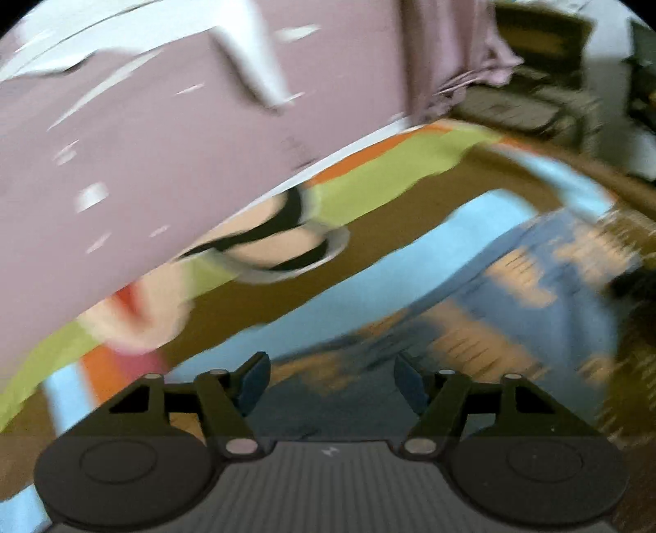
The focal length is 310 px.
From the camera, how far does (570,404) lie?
0.148 metres

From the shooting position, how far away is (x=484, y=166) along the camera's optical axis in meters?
0.346

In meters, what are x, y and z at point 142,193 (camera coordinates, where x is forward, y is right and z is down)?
(0.289, -0.215, -0.103)

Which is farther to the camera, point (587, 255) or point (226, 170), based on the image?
point (226, 170)

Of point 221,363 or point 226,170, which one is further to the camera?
point 226,170

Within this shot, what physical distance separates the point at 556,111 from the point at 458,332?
1.732ft

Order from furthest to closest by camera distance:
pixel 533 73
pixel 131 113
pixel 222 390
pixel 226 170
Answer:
1. pixel 533 73
2. pixel 226 170
3. pixel 131 113
4. pixel 222 390

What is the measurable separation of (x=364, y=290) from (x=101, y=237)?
0.292 meters

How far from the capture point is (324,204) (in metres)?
0.341

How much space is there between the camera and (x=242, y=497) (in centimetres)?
4.1

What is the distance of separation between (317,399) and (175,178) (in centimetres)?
29.4

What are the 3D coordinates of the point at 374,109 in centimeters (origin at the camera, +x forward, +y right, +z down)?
(50.3, 8.2, -33.0)

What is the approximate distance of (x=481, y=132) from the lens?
39.2 cm

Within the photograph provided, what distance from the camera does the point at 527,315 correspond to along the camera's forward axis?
0.680 ft

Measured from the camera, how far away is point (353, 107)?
1.527 ft

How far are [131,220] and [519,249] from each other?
414mm

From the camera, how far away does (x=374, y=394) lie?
18.1 centimetres

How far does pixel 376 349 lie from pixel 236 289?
0.440 ft

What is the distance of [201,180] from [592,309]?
0.444 m

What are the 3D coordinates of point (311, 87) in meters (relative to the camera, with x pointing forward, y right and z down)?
(0.388, -0.029, -0.295)

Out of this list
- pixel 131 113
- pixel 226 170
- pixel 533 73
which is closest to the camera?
pixel 131 113

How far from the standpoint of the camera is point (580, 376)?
16.0 cm

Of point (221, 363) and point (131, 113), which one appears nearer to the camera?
point (221, 363)
